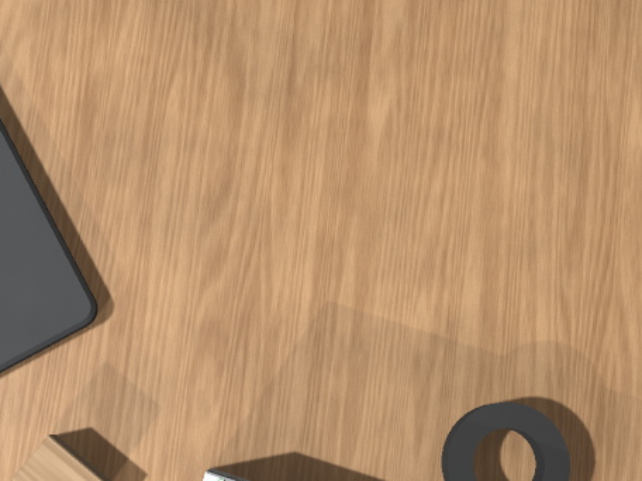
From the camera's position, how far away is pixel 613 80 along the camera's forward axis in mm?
610

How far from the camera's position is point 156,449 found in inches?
22.60

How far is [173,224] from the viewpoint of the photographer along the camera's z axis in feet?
1.936

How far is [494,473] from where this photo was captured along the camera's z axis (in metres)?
0.579

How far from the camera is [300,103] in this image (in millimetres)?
602

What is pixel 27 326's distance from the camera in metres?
0.568

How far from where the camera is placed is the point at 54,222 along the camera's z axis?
0.579m

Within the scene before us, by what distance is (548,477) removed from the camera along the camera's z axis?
561mm

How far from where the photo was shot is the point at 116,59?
0.601m
